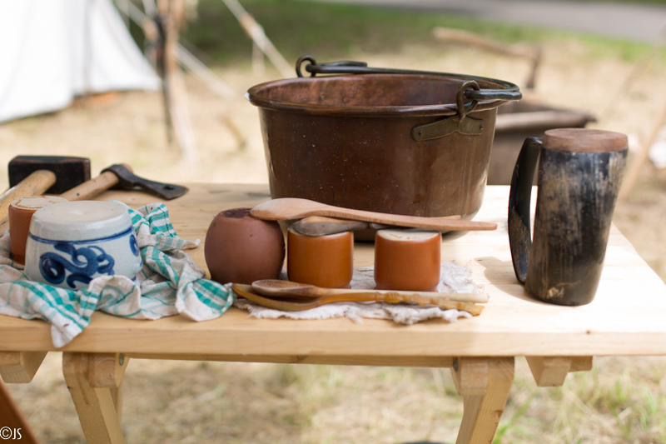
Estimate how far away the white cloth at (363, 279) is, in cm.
75.0
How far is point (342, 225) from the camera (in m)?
0.762
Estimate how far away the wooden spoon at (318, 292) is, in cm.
75.2
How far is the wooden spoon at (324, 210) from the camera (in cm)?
77.6
